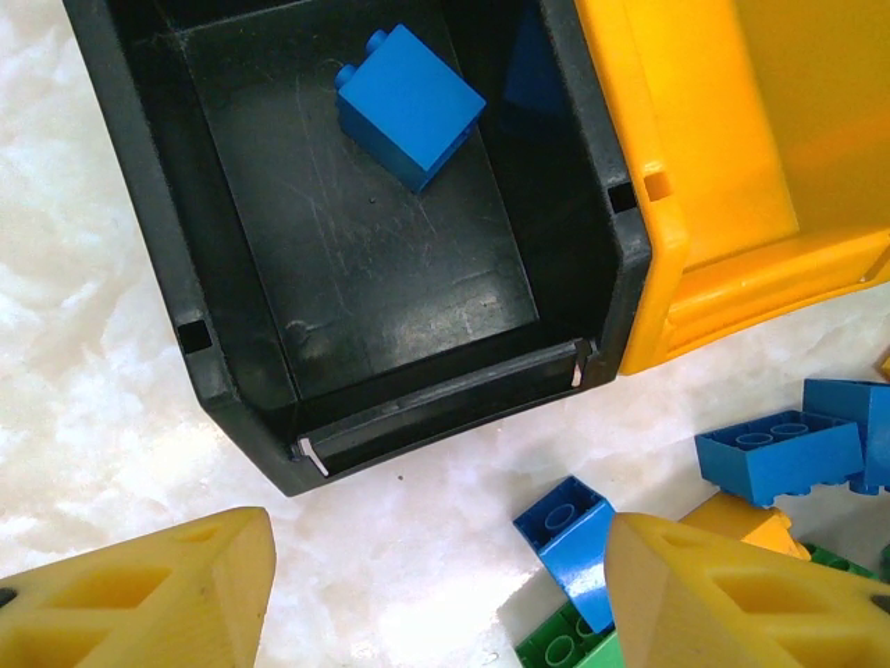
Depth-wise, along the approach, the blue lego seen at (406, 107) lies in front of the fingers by 12.4 cm.
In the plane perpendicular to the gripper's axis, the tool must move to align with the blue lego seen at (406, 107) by 1.1 cm left and 6.1 cm up.
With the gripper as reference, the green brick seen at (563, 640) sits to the right.
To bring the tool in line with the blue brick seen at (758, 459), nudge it right.
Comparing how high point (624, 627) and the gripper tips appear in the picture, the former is lower.
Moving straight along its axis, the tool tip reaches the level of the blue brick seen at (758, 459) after 9.2 cm.
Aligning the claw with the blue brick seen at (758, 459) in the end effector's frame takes 11.8 cm right and 5.6 cm down.
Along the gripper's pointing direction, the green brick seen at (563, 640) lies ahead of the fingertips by 6.8 cm.
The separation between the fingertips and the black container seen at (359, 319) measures 12.6 cm.
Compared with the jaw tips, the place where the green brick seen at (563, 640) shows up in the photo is lower.
